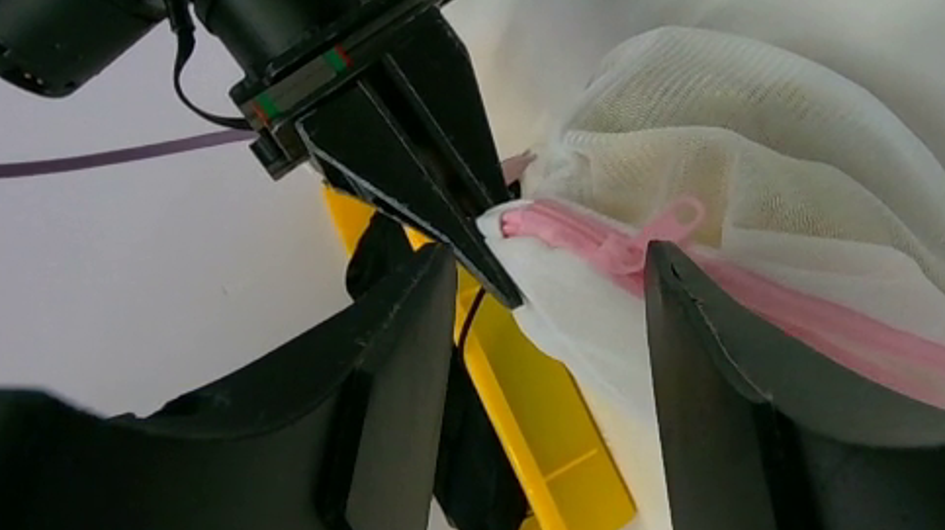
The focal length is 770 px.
The side of the gripper that the yellow bin seen at (580, 497) is on is the right.
Measured along the approach axis, the fingertips are short of the yellow bin seen at (580, 497) by 6.3 cm.
